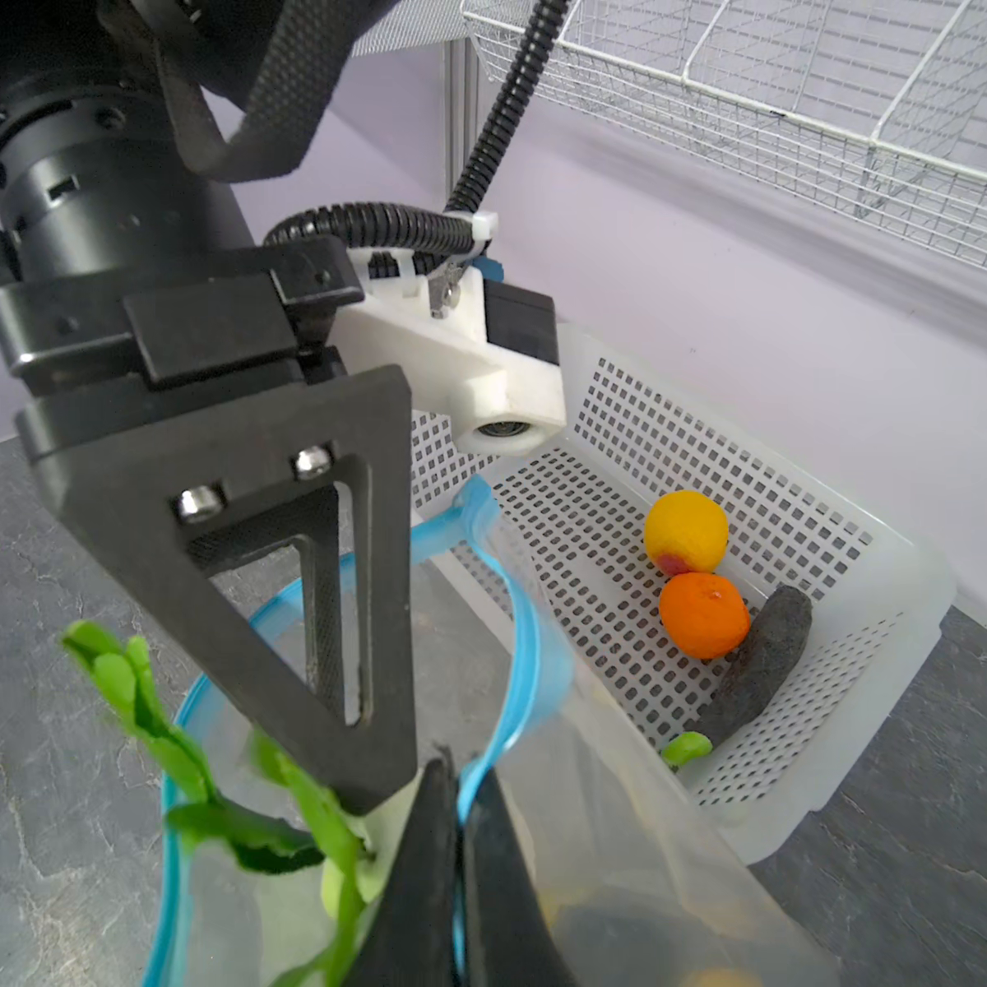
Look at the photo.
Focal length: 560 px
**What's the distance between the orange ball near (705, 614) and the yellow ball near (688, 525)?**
Straight line: 64 millimetres.

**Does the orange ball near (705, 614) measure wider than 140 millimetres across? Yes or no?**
No

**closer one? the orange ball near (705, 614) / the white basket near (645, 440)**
That's the orange ball.

